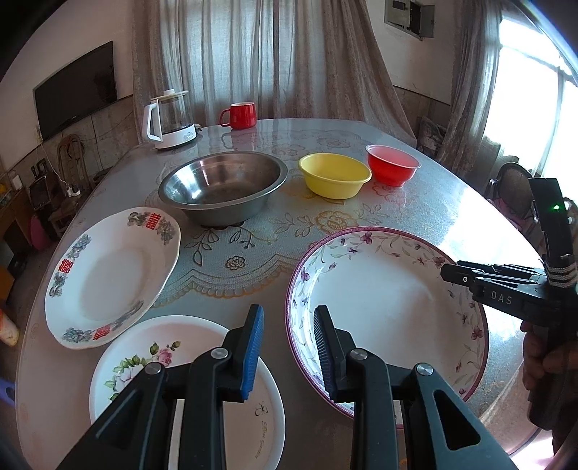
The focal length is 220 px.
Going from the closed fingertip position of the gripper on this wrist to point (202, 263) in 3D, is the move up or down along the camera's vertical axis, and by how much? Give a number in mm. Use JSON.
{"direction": "up", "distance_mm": 23}

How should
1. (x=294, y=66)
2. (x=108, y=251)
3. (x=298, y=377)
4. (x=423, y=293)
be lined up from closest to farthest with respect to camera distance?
1. (x=298, y=377)
2. (x=423, y=293)
3. (x=108, y=251)
4. (x=294, y=66)

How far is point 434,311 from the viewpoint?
18.0 centimetres

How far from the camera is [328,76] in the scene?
1350 mm

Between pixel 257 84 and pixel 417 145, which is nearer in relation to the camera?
pixel 257 84

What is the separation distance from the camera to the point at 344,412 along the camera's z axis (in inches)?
4.27

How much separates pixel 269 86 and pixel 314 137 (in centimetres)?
135.1

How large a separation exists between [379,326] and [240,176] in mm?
283

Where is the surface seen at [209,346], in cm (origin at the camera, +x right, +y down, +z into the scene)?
(-5.9, 7.1, 15.2)

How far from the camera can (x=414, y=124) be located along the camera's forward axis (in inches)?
81.48

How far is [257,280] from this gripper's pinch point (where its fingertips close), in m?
0.092

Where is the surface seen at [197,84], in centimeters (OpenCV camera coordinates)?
(-70.1, -130.6, 125.4)

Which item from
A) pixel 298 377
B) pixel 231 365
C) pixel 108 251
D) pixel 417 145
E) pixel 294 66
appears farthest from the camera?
pixel 417 145

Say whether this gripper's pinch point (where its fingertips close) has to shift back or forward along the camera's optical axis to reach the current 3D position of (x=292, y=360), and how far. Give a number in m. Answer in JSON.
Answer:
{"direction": "forward", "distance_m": 0.031}

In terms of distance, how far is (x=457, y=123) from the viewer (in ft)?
4.846

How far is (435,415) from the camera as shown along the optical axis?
0.135ft

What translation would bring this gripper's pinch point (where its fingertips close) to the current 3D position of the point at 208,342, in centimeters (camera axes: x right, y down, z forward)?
(-5.9, 3.3, 2.1)

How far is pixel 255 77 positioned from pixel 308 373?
1.932 metres

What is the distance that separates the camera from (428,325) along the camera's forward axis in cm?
17.1

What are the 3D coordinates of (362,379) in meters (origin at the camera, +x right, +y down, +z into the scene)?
(0.026, 0.043, 0.063)

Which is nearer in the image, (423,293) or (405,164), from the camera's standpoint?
(423,293)

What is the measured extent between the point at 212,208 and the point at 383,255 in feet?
0.638

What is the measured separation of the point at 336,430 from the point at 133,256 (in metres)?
0.275

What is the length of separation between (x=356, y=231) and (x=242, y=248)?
0.128 metres

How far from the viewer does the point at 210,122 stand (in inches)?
59.18

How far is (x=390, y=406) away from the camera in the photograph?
4.9 cm

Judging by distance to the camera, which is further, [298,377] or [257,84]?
[257,84]
